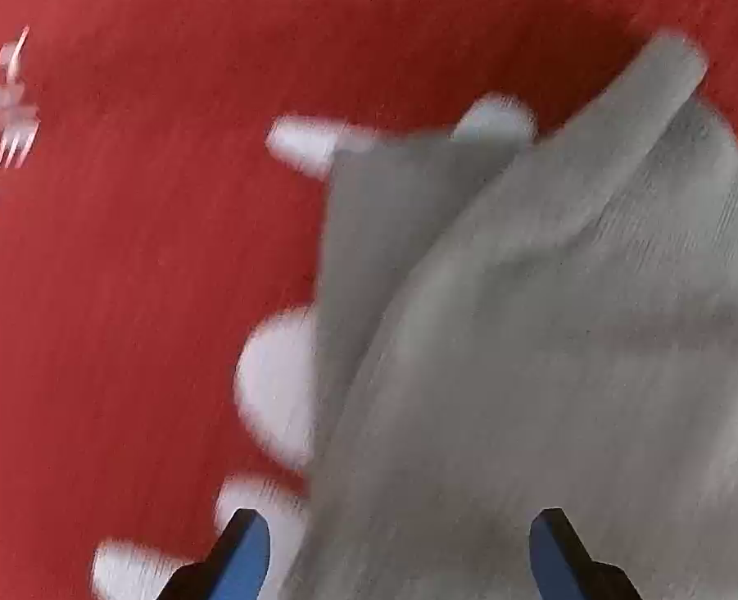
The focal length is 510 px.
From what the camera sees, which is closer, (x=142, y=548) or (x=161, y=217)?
(x=142, y=548)

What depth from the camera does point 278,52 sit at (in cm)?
23.2

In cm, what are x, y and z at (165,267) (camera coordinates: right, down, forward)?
(-8.8, -1.6, 20.8)

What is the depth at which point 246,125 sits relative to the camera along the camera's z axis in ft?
0.75

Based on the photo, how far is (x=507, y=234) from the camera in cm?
18.0

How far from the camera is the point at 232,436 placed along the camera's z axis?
0.18m

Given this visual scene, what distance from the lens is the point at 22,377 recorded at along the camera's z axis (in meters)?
0.19

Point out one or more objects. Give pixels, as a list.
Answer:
- small grey knitted garment (639, 401)
- red cloth (108, 33)

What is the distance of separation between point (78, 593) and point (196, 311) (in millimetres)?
128

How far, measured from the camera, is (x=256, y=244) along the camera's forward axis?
211 millimetres

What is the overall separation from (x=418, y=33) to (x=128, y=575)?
0.28 m

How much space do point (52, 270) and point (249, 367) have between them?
0.369 feet

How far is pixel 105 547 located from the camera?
161 mm

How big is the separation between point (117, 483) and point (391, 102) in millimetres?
206

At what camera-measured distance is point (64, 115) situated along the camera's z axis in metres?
0.23

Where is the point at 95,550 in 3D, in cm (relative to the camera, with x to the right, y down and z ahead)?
(-11.0, 9.3, 16.0)

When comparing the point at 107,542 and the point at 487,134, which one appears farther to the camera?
the point at 487,134
